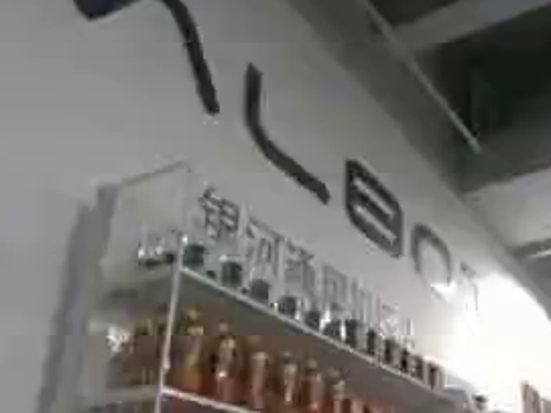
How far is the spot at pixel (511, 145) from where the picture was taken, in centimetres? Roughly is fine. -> 243 centimetres
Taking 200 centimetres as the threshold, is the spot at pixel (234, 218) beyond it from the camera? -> no
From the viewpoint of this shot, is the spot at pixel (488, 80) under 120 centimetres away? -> no
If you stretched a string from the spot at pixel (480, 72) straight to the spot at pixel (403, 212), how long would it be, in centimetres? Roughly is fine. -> 80 centimetres
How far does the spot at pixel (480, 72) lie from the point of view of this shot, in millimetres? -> 2544 millimetres
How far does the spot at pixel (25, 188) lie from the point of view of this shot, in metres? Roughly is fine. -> 1.15 metres
